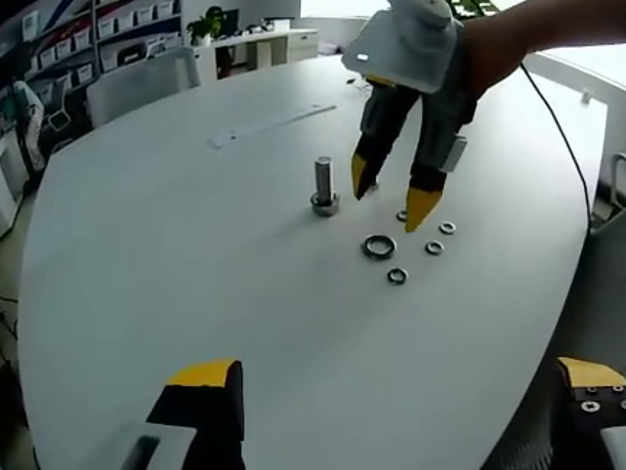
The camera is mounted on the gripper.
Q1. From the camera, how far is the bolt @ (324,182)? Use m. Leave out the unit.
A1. 0.337

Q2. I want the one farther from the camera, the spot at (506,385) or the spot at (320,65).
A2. spot at (320,65)

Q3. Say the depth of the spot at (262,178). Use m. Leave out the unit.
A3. 0.431

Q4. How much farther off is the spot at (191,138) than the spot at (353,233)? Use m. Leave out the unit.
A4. 0.255

